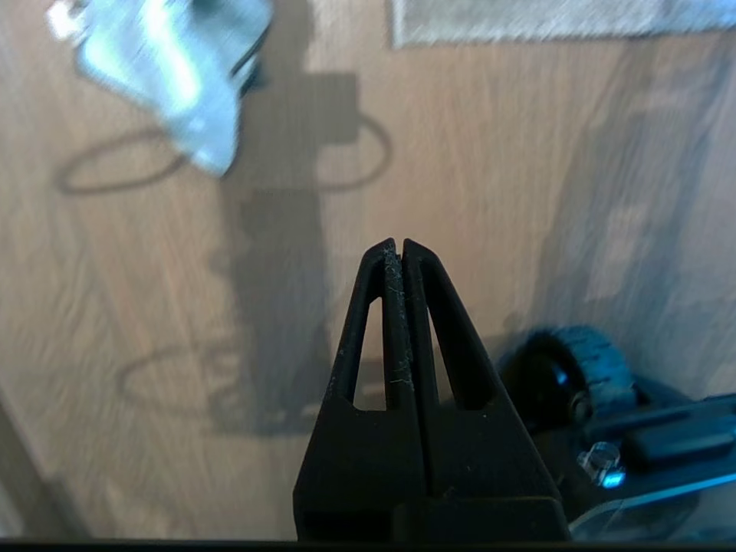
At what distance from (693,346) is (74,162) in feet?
2.53

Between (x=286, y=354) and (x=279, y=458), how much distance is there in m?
0.16

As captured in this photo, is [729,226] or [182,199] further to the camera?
[729,226]

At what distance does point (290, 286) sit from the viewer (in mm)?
504

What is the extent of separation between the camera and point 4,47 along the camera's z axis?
1.155ft

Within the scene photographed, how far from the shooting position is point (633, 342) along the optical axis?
0.66 m

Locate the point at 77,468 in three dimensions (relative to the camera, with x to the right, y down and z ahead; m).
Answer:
(-0.324, 0.214, 0.543)

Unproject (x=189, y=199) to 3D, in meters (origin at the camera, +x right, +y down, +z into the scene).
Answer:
(-0.157, -0.067, 0.438)

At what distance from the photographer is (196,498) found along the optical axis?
610 millimetres

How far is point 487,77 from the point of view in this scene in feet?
1.48

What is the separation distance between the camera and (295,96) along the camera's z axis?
419 mm

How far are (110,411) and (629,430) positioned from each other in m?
0.51

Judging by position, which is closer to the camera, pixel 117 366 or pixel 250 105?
pixel 250 105

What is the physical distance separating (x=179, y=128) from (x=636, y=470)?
45.2 centimetres

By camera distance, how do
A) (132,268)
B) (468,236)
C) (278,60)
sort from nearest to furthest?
1. (278,60)
2. (132,268)
3. (468,236)

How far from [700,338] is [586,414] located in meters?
0.35

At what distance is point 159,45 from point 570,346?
463 mm

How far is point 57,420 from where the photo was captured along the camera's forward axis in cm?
50.9

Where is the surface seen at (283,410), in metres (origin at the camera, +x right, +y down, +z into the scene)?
(-0.099, 0.157, 0.578)

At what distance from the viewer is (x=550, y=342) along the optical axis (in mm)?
553

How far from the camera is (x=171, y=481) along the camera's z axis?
588 millimetres

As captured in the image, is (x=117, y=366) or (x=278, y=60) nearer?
(x=278, y=60)

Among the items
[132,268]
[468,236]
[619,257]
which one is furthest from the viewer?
[619,257]
